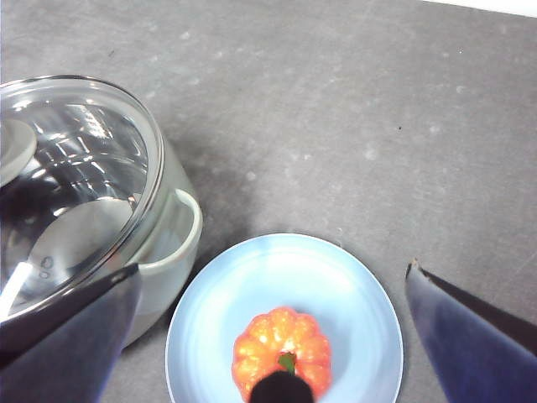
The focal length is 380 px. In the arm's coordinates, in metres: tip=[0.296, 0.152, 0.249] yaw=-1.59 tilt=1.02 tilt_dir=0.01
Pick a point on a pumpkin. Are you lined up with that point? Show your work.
Pumpkin: pixel (280, 353)
Going straight down, the gripper lands at: (282, 379)
Gap right in the image: about -0.001 m
Gap up in the image: about 0.019 m
Image right, in the arm's axes = (cos(yaw), sin(yaw)) = (cos(-1.59), sin(-1.59)) = (-0.019, -1.000)
Image up, in the arm's axes = (-sin(yaw), cos(yaw)) = (1.000, -0.019)
Move = gap right * image right + gap up * image up = -0.001 * (-0.019, -1.000) + 0.019 * (1.000, -0.019) = (0.019, 0.001) m
New position = tip + move = (0.296, 0.152) + (0.019, 0.001) = (0.315, 0.153) m
Distance to move = sqrt(0.019^2 + 0.001^2) = 0.019 m
Lined up (within 0.02 m)? 0.019 < 0.02, so yes
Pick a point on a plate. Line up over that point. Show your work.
Plate: pixel (336, 286)
Going straight down, the gripper lands at: (282, 379)
Gap right in the image: about 0.051 m
Gap up in the image: about 0.091 m
Image right, in the arm's axes = (cos(yaw), sin(yaw)) = (cos(-1.59), sin(-1.59)) = (-0.019, -1.000)
Image up, in the arm's axes = (-sin(yaw), cos(yaw)) = (1.000, -0.019)
Move = gap right * image right + gap up * image up = 0.051 * (-0.019, -1.000) + 0.091 * (1.000, -0.019) = (0.090, -0.053) m
New position = tip + move = (0.296, 0.152) + (0.090, -0.053) = (0.386, 0.099) m
Distance to move = sqrt(0.090^2 + (-0.053)^2) = 0.104 m
Already lined up (within 0.02 m)? 0.104 >= 0.02, so no
